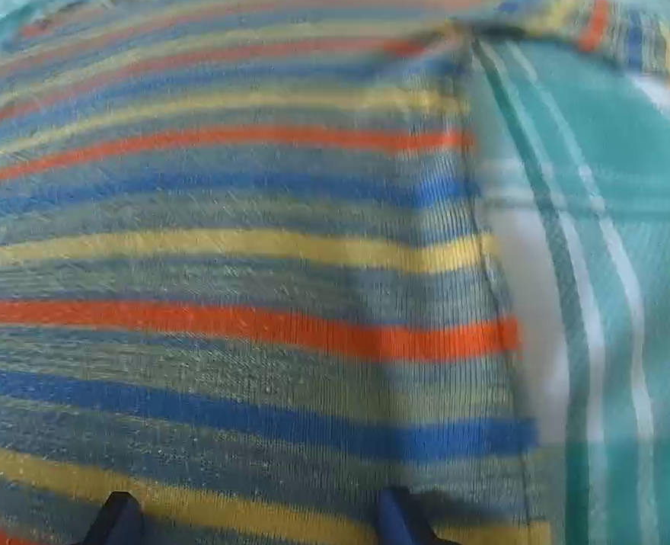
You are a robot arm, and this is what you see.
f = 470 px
Comparing the spot at pixel (425, 353) with the spot at pixel (291, 49), the object at greater depth is the spot at pixel (291, 49).
A straight line from the spot at pixel (110, 13) to the spot at pixel (70, 504) would be 404 millimetres long.
In the depth comparison of the spot at pixel (70, 504) and the spot at pixel (362, 287), the closer one is the spot at pixel (70, 504).
Relative to the camera, the spot at pixel (81, 403) sits at a depth of 116 millimetres.
Of the spot at pixel (110, 13) and the spot at pixel (626, 542), the shallower in depth is the spot at pixel (626, 542).
